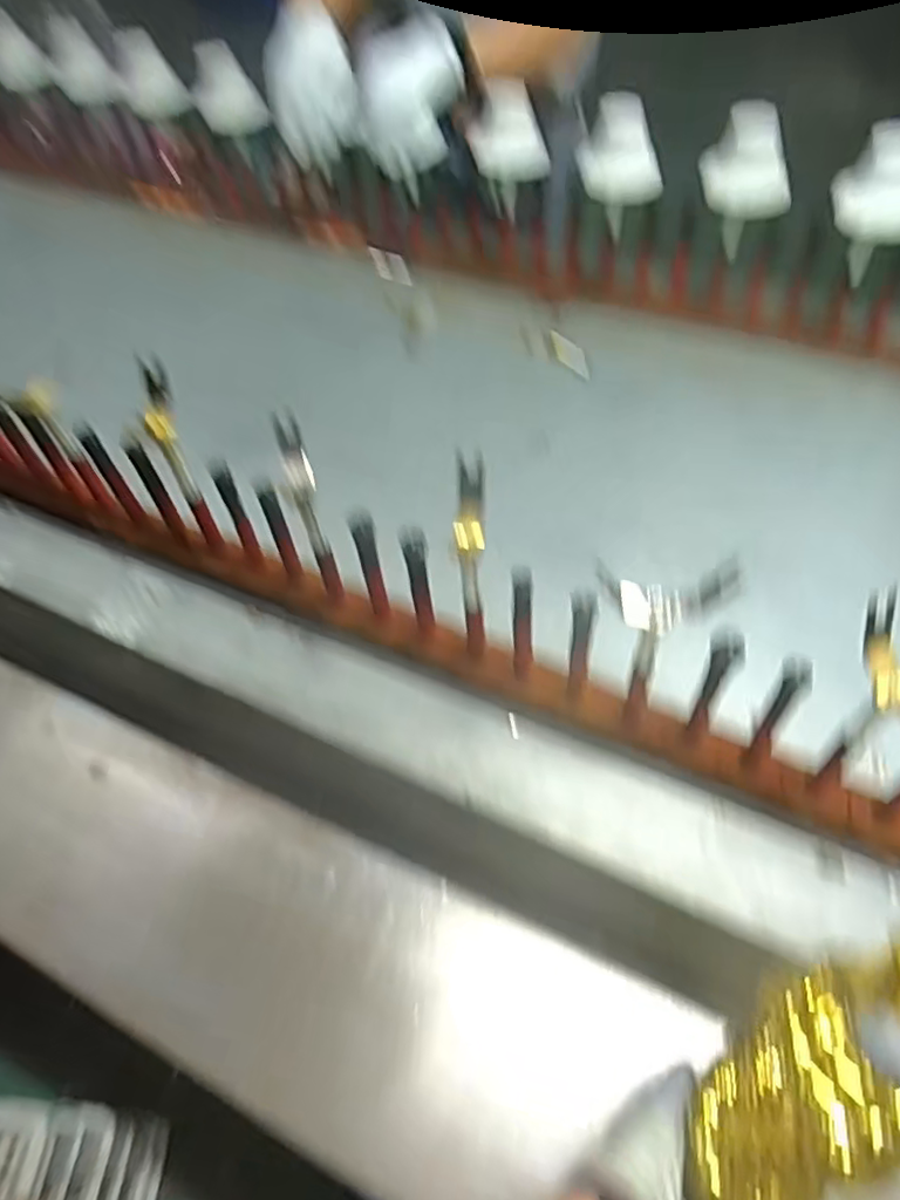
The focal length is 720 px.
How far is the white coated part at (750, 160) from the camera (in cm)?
86.1
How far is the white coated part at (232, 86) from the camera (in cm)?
113.4
